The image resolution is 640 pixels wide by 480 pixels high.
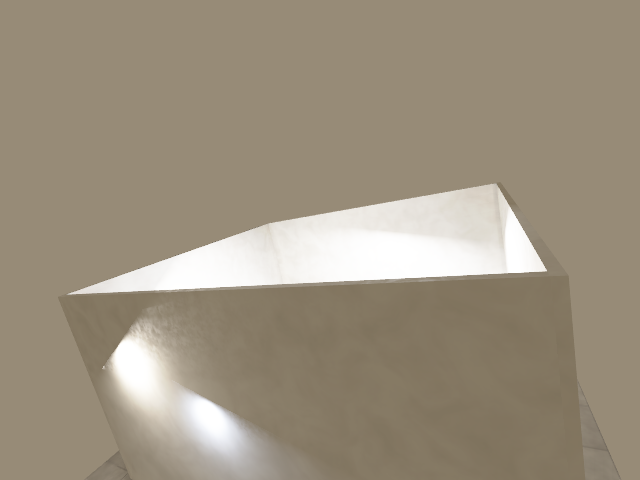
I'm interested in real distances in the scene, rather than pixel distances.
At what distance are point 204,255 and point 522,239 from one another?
15.551 ft

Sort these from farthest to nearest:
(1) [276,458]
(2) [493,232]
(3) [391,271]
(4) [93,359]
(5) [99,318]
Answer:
(3) [391,271] → (2) [493,232] → (4) [93,359] → (5) [99,318] → (1) [276,458]

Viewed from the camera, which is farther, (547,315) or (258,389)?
(258,389)

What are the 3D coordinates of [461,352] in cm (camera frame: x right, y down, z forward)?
(70.6, 56.1, 149.2)

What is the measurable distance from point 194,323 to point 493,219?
465.3 cm

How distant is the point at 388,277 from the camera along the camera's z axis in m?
5.948

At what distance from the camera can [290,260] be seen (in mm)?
6941

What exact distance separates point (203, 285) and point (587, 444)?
5.410 metres

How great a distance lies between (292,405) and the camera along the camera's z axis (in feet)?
7.076

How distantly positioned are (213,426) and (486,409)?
2320mm

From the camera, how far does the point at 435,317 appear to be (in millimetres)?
1506

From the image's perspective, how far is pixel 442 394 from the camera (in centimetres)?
159.8

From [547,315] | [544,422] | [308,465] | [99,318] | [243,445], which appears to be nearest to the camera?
[547,315]

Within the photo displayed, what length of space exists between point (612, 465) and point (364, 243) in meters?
4.217

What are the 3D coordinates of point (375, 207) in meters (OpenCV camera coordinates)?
(1.057, -0.619, 5.698)

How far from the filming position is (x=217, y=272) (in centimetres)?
551.7

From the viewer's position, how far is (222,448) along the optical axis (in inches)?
107.68

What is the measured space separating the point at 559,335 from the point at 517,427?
0.544 m

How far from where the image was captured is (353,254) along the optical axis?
242.77 inches

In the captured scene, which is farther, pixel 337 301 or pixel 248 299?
pixel 248 299

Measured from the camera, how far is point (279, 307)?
1967 millimetres

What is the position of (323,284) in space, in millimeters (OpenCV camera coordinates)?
(21, 266, 1786)

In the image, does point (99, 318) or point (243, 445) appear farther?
point (99, 318)
